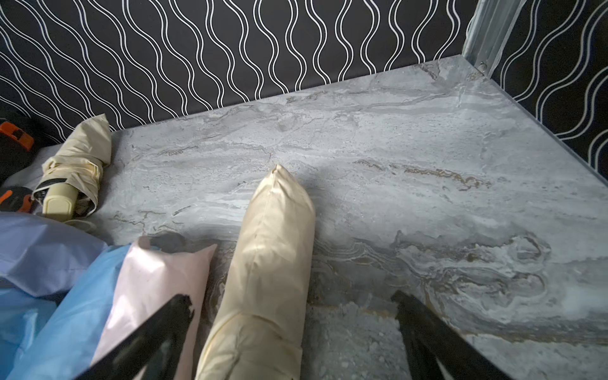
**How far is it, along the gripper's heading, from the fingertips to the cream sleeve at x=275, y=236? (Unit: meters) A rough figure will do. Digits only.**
0.06

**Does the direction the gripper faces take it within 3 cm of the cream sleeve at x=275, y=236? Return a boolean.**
True

